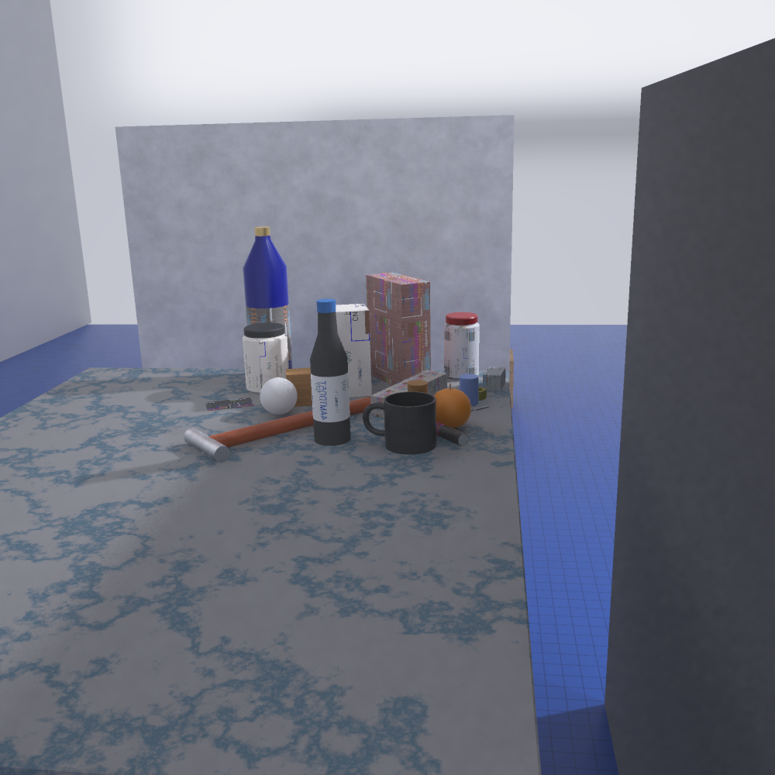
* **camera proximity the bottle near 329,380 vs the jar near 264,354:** bottle
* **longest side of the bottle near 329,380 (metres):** 0.23
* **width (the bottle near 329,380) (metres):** 0.06
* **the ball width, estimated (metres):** 0.06
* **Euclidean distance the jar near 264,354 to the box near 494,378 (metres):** 0.44
